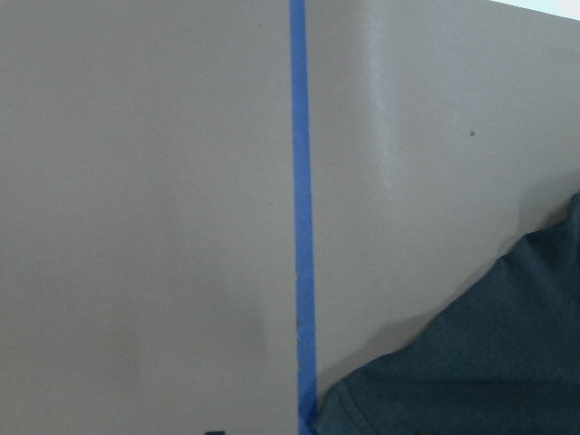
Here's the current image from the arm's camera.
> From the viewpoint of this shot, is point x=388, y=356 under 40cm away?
yes
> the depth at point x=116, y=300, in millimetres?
About 197mm.
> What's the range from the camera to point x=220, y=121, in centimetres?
Point x=220, y=121 sits about 23.4cm away.
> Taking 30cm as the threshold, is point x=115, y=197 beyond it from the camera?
no
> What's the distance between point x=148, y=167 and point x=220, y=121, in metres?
Best guess: 0.047m.
